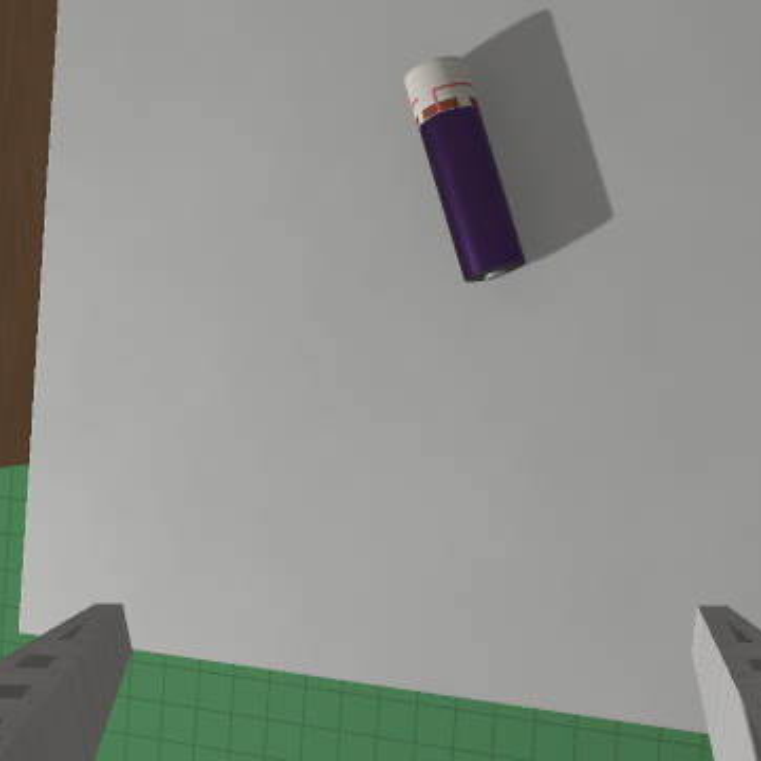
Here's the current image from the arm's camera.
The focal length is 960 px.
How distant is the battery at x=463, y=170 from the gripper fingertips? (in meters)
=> 0.206 meters away.
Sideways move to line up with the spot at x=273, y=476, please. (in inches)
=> Maybe 2.5 inches to the left.
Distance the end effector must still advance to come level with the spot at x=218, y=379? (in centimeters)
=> Approx. 21.2 centimeters.
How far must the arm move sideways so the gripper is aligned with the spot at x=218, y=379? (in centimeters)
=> Roughly 8.4 centimeters to the left.
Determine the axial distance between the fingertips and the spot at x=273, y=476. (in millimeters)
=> 194 millimeters more.
